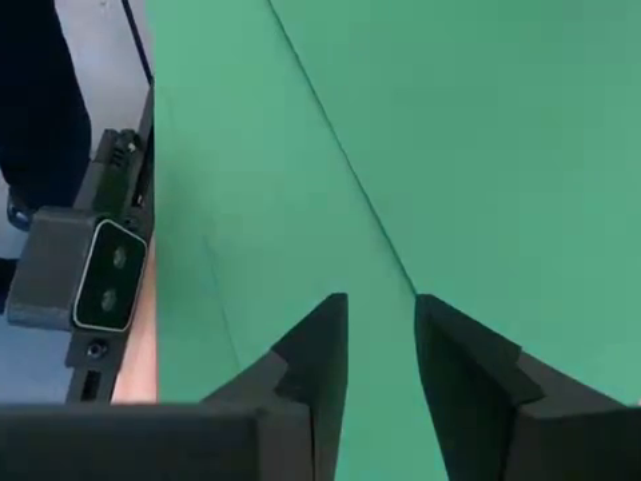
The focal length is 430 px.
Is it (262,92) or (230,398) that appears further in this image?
(262,92)

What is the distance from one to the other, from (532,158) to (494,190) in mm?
32

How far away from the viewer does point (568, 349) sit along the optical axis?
212 millimetres

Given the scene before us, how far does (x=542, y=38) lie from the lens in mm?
261

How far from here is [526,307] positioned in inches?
8.57

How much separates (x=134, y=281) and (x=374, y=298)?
0.11 m

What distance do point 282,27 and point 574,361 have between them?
0.811ft

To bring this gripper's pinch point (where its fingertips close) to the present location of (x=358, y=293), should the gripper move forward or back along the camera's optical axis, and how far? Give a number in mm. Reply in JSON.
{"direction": "forward", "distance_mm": 110}

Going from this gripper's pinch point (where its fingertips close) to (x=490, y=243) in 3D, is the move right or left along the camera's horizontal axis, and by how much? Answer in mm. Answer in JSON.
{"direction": "right", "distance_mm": 73}

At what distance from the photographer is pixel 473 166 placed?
238 mm

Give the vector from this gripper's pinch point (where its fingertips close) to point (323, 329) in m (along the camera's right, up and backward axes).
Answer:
(-0.017, 0.003, 0.028)

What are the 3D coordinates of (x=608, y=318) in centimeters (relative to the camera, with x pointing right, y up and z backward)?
(15.1, -4.1, -21.7)

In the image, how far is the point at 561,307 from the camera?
8.58 inches

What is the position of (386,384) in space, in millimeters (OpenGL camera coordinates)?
(32, -69, -207)

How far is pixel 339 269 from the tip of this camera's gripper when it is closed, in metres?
0.11

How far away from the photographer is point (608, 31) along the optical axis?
0.864ft

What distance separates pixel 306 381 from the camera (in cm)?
6.2

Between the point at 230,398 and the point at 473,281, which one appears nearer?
the point at 230,398

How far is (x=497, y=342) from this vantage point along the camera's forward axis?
7.4cm

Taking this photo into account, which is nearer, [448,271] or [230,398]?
[230,398]

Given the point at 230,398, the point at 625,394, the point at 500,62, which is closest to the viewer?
the point at 230,398

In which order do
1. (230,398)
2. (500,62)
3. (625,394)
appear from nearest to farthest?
(230,398), (625,394), (500,62)

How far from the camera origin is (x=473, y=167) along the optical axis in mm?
238

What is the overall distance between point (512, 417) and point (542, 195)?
0.684ft

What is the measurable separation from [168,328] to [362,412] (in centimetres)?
10.1

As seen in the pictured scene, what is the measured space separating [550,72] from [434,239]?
0.436ft

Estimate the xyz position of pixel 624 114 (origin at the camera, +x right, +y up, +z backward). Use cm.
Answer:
(18.3, 7.6, -24.9)
